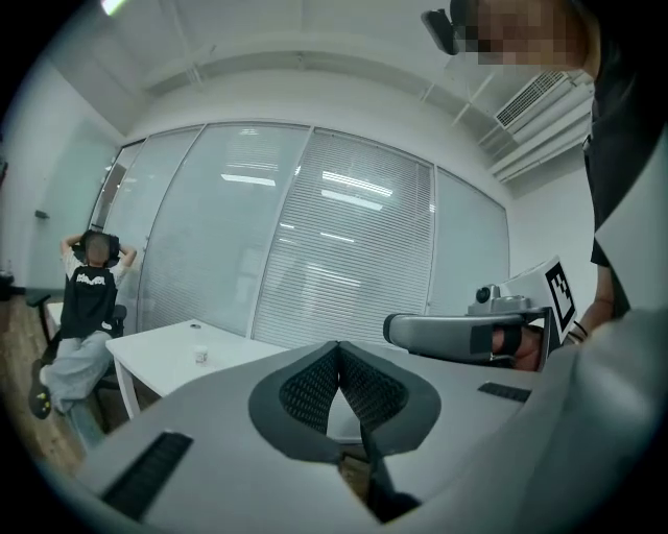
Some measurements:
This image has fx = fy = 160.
How much is the distance from the surface at (338, 255) to the container near (200, 356)? Answer: 82.1 centimetres
Can you tell how far the surface at (338, 255) is from the camera? Answer: 93.2 centimetres
From where the camera is, is the surface at (419, 204) the more distant one compared to the container near (200, 356)? Answer yes or no. Answer: Yes
What is the distance between the camera and the surface at (256, 208)? Answer: 91.4 centimetres
Work out how far the surface at (404, 136) is from the camera's viewpoint. Answer: 111.3 centimetres
